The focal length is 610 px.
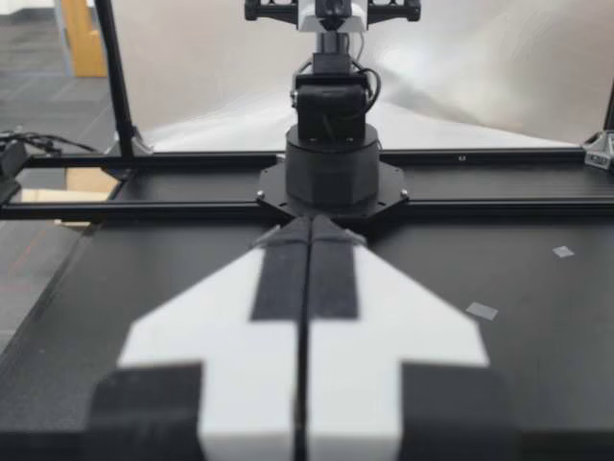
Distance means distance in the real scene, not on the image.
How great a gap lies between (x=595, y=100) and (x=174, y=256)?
730mm

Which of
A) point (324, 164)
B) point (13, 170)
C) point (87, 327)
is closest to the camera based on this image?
point (87, 327)

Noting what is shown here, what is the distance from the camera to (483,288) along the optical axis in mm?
681

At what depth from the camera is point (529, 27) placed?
0.97 metres

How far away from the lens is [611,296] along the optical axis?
2.172 feet

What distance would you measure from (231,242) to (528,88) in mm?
578

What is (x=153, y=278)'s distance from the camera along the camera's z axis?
0.72 metres

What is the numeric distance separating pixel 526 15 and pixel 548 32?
45mm

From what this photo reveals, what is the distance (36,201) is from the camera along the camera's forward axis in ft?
3.04

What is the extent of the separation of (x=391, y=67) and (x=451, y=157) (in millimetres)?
189

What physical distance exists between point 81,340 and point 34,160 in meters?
0.51

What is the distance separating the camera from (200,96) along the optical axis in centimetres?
102.1

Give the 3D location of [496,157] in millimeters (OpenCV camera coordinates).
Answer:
(314, -133, 997)

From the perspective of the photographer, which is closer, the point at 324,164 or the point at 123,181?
the point at 324,164

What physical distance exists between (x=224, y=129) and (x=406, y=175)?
0.32m

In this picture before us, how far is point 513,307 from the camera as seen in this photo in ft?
2.12

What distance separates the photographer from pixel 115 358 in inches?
23.28

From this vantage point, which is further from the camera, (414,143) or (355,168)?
(414,143)

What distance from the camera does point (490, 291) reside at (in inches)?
26.55

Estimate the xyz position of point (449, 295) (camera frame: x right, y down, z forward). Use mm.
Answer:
(159, 61, 670)

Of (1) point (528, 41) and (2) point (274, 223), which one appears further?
(1) point (528, 41)

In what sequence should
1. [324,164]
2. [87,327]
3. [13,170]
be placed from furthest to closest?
[13,170]
[324,164]
[87,327]

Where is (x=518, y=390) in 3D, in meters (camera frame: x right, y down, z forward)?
(0.189, 0.133, 0.538)
